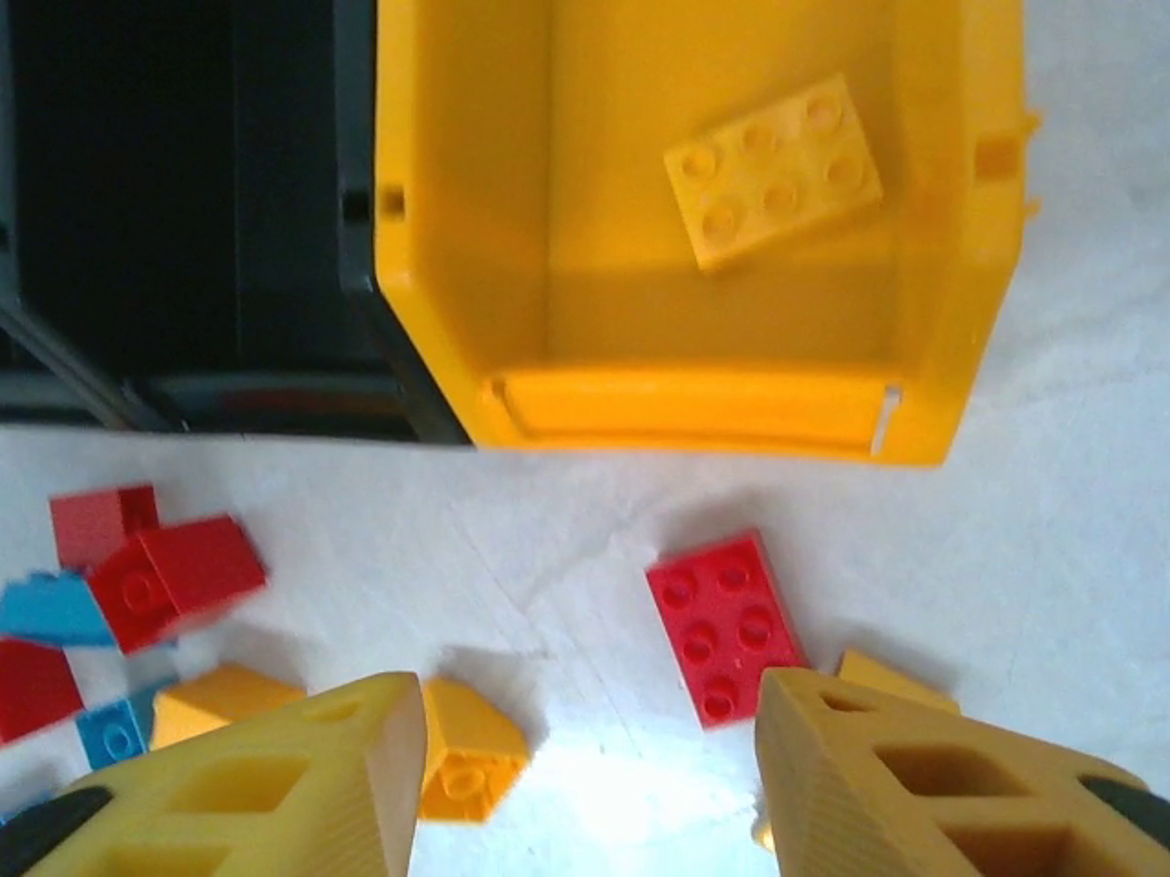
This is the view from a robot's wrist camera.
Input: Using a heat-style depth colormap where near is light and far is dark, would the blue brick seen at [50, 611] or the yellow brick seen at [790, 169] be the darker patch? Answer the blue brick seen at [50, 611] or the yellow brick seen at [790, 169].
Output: The blue brick.
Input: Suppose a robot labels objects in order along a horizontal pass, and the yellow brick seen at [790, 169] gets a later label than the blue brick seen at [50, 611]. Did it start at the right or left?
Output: Left.
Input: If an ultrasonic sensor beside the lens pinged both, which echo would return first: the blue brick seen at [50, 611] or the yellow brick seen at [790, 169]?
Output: The yellow brick.
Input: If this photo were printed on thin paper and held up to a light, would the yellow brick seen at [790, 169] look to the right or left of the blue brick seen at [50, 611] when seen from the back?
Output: Left.
